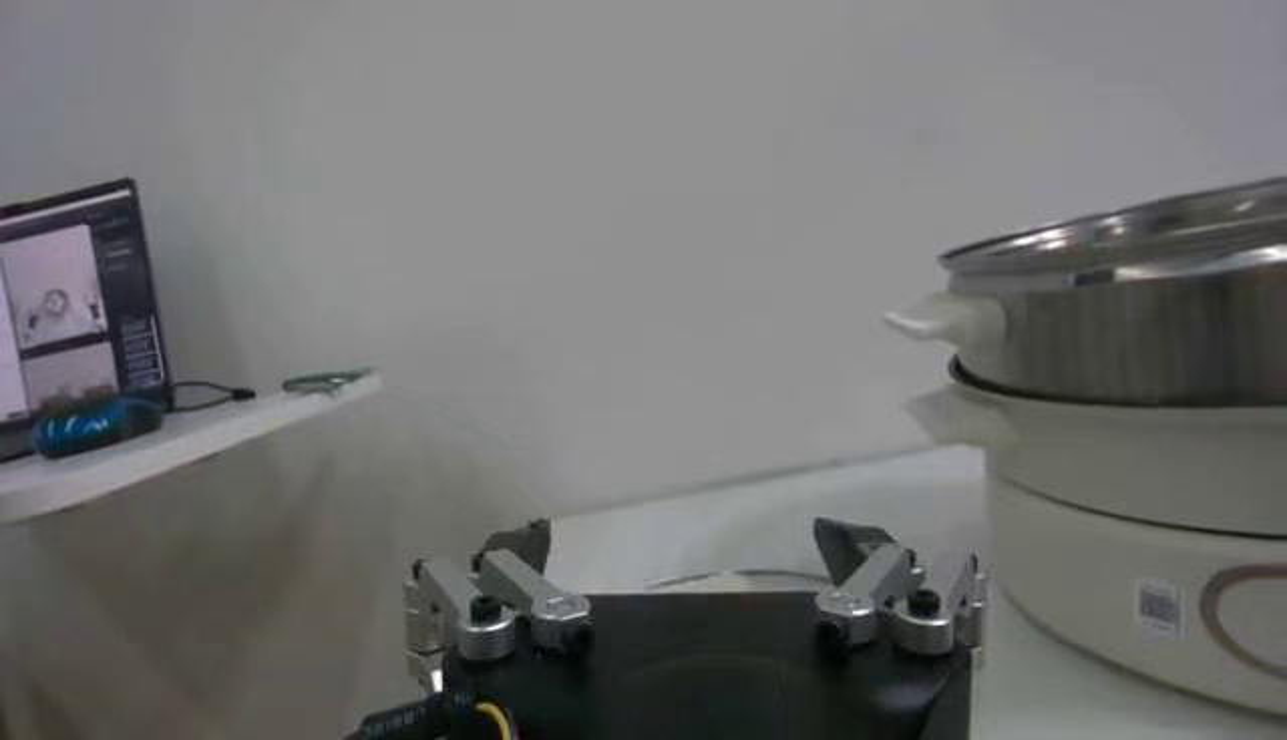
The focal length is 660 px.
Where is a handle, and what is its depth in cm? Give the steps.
Position in the image: (962, 320)
Edge pixels: (885, 320), (1004, 320)
Size in the image = 1004 − 885 = 119 px
Physical size ≈ 6.6 cm
Depth = focal length × physical size / size in the image = 660 × 6.6 / 119 = 36.6 cm
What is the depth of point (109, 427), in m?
0.47
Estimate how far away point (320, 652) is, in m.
0.84
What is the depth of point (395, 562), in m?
0.81
